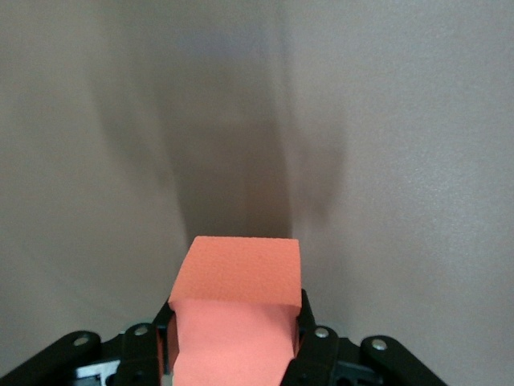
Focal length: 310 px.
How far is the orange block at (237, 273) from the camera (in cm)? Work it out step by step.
Actual size ≈ 5.8 cm
Endpoints: (181, 269), (301, 278)
Size in the image = √((301 - 181)² + (278 - 269)²) = 120 px
Depth = focal length × actual size / size in the image = 310 × 5.8 / 120 = 15.0 cm
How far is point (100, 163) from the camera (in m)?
0.211
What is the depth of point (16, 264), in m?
0.262
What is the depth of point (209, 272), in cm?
14.9
